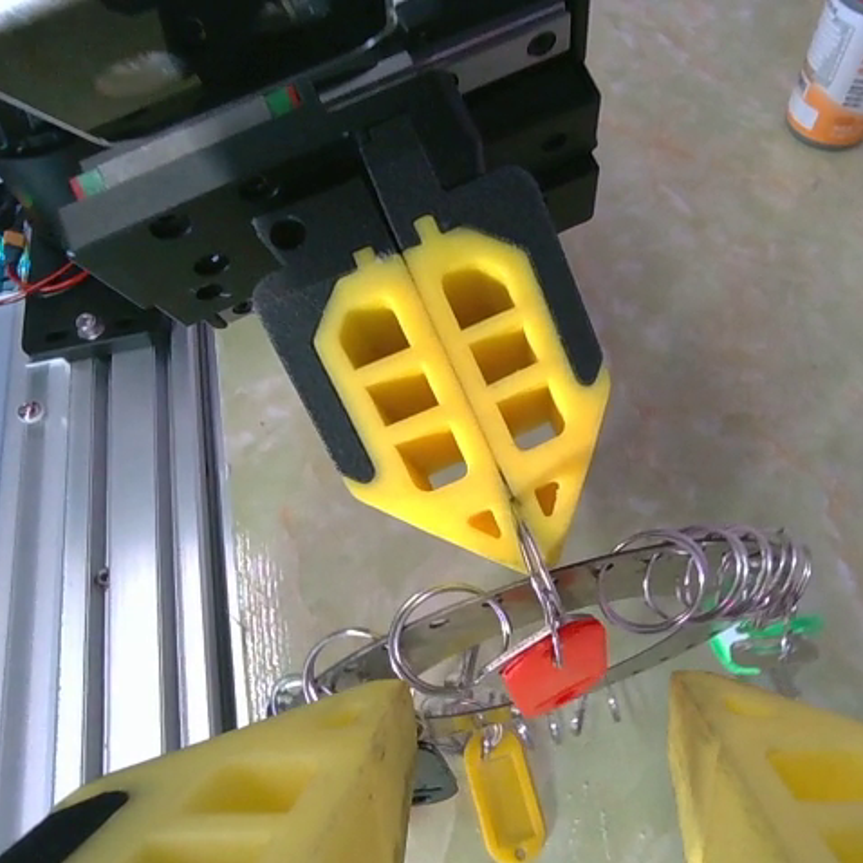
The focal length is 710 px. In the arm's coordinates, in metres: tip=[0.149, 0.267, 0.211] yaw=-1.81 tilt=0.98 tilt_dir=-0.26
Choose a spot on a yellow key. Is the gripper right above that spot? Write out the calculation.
Yellow key: pixel (501, 784)
Going straight down, the gripper lands at: (527, 807)
Gap right in the image ≈ -0.010 m
Gap up in the image ≈ 0.008 m
Image right, in the arm's axes = (cos(yaw), sin(yaw)) = (cos(-1.81), sin(-1.81)) = (-0.237, -0.972)
Image up, in the arm's axes = (-sin(yaw), cos(yaw)) = (0.972, -0.237)
Move = gap right · image right + gap up · image up = -0.010 · (-0.237, -0.972) + 0.008 · (0.972, -0.237) = (0.010, 0.008) m
New position = tip + move = (0.149, 0.267) + (0.010, 0.008) = (0.159, 0.275) m
Length of the move = √(0.010² + 0.008²) = 0.013 m
Lined up (within 0.02 m)? 0.013 < 0.02, so yes
